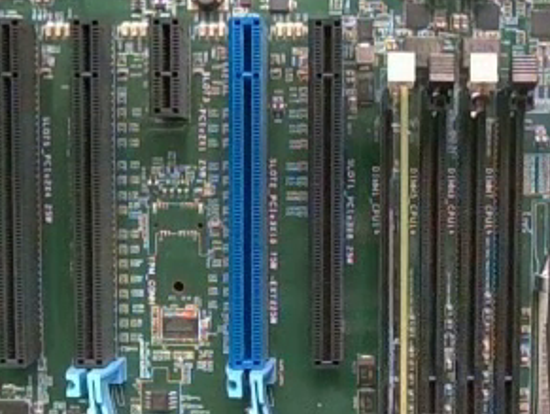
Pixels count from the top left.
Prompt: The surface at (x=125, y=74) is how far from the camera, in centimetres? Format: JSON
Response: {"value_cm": 20.5}

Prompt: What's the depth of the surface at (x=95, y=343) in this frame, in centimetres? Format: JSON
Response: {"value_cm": 20.2}

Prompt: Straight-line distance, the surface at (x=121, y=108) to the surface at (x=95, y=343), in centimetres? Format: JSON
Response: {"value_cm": 6.3}

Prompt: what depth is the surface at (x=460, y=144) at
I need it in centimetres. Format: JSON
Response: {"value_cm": 19.6}

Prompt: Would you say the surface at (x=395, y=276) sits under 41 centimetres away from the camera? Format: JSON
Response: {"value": true}

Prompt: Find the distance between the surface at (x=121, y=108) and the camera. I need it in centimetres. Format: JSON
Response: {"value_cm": 20.5}

